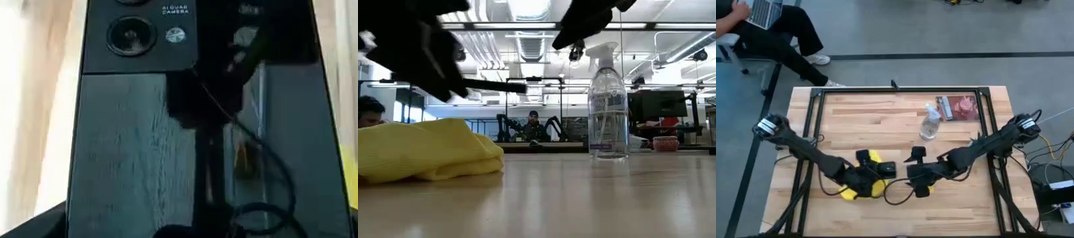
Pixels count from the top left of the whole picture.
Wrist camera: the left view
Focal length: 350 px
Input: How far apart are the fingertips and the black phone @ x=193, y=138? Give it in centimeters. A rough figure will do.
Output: 3
